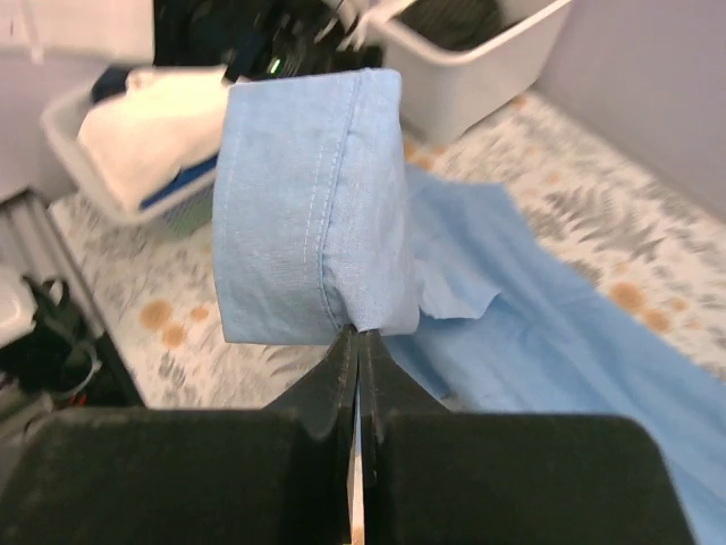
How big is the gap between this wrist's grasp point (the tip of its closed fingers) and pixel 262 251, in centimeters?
4.2

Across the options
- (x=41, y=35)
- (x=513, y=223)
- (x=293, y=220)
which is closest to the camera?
(x=293, y=220)

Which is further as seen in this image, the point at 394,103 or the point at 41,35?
the point at 41,35

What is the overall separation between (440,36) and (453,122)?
0.171 meters

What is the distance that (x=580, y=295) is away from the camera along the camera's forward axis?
1.752 ft

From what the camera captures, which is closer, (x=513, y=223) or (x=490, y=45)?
(x=490, y=45)

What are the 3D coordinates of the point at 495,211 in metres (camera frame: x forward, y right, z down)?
(0.595, 0.176, -0.088)

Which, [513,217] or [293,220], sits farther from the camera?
[513,217]

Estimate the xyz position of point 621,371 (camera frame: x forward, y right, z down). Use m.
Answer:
(0.492, 0.287, 0.105)

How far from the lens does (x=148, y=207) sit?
50.0 cm

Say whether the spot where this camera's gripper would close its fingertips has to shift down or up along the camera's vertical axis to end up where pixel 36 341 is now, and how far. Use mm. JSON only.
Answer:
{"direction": "down", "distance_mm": 40}

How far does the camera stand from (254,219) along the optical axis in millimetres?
149

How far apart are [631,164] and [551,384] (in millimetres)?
358

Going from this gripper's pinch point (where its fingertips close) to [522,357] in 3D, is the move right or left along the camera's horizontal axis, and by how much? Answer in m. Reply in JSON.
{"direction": "right", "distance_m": 0.182}

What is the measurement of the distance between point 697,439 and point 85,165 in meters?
0.761

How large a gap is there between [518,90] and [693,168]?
0.859ft

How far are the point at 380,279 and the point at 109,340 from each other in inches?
19.70

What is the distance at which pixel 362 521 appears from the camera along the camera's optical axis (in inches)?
2.66

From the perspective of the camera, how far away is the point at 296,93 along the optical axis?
6.00 inches

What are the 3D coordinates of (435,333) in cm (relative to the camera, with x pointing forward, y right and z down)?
(52.2, 8.4, 6.5)

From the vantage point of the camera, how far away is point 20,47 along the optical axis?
0.247 m

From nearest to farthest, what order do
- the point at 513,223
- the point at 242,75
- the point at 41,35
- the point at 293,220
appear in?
the point at 293,220, the point at 41,35, the point at 242,75, the point at 513,223

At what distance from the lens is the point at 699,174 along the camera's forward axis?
0.591m

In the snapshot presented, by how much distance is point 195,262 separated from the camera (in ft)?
1.908

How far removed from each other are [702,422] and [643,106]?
41.2cm

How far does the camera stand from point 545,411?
0.496 m

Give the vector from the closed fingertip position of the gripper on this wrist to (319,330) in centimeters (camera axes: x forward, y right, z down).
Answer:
(0.4, -1.4, -0.1)
